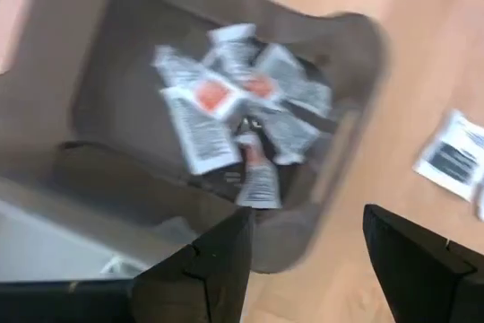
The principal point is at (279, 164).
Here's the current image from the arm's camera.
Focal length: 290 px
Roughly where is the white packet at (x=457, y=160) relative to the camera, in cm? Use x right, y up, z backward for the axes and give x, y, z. (13.9, 0.3, -22.5)
